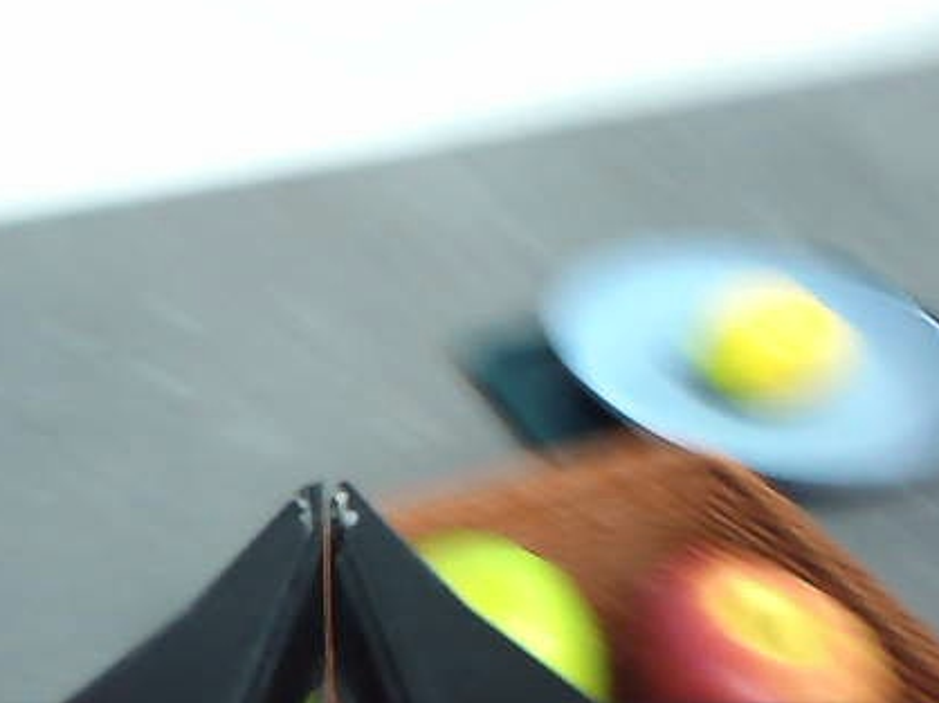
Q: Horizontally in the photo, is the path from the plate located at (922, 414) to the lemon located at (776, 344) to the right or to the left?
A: left
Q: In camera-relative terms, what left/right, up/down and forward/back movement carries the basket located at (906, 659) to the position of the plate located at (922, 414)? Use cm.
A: 11.2 to the right; 6.3 up; 18.4 forward
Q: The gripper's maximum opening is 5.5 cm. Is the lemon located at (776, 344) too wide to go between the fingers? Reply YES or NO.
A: YES
